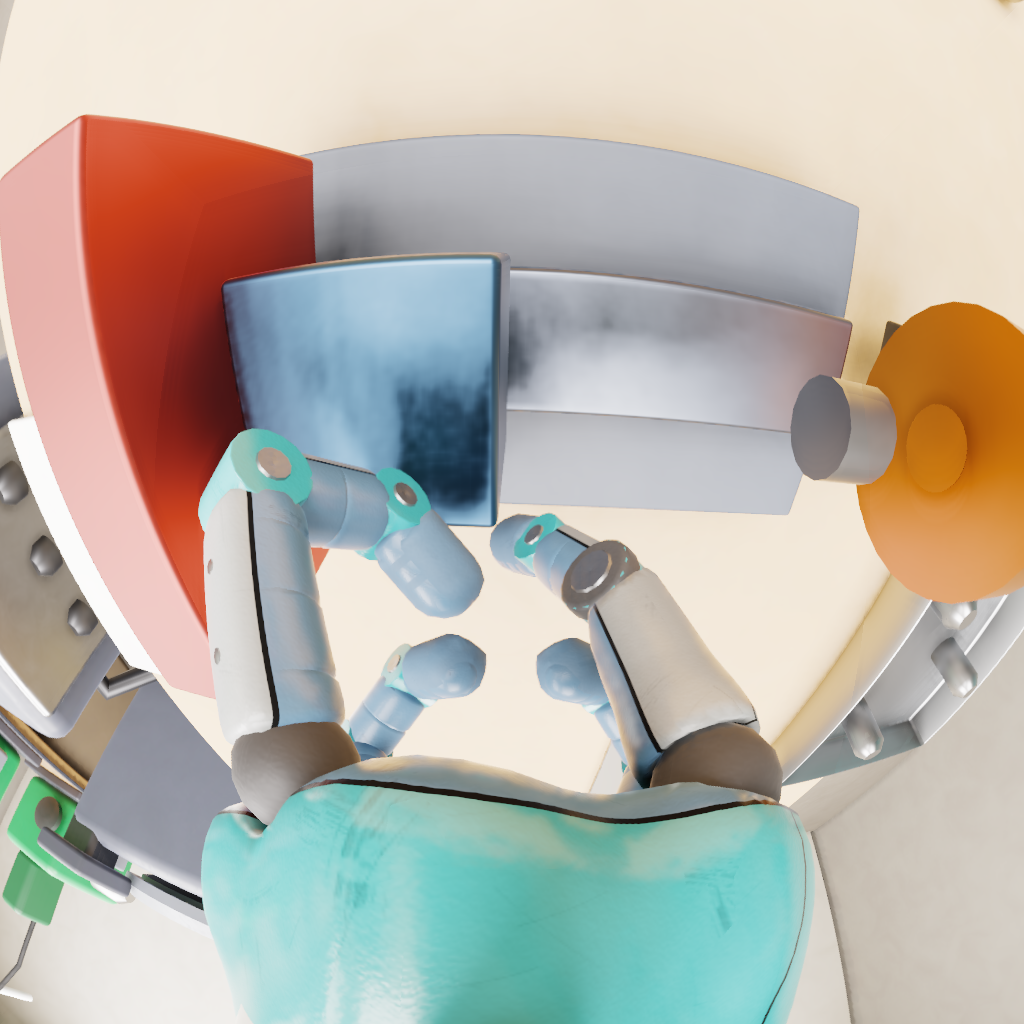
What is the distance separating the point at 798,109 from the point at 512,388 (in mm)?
202

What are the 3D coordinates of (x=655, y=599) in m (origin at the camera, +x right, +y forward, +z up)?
(0.022, 0.066, -0.013)

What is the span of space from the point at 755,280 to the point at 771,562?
0.627 feet

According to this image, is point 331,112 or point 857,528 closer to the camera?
point 331,112

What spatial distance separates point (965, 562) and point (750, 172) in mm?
147

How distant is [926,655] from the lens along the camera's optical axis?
0.331m

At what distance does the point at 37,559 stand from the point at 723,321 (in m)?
0.957

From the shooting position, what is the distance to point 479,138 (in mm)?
119

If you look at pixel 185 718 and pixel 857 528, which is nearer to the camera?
pixel 857 528

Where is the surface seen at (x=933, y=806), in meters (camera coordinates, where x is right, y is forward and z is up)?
(3.254, 1.882, -2.273)

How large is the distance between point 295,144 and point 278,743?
233 millimetres

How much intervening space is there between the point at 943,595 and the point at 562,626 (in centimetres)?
23.6

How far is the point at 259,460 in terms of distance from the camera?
59 mm

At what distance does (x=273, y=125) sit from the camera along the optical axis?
138 mm

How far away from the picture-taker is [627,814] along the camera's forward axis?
0.034m

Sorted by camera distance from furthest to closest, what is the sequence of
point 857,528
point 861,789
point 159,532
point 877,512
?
point 861,789 → point 857,528 → point 877,512 → point 159,532

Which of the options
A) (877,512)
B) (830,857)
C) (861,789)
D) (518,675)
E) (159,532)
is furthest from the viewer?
(830,857)

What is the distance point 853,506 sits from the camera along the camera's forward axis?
0.787ft

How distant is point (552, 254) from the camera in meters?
0.142

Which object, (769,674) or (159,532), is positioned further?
(769,674)

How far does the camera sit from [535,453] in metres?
0.185

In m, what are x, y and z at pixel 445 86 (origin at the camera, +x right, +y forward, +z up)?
(-0.029, 0.134, 0.183)

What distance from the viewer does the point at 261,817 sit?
0.037 metres
